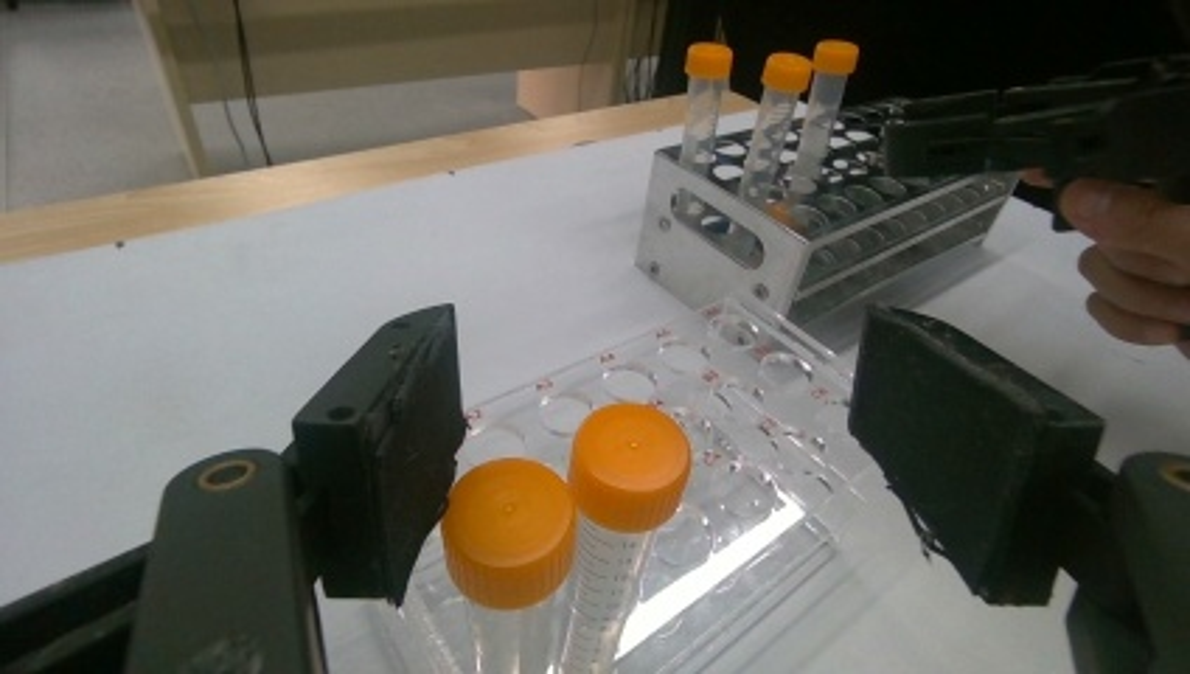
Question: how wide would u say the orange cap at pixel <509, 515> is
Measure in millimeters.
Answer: It measures about 19 millimetres.

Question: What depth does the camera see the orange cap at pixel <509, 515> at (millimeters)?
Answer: About 92 millimetres.

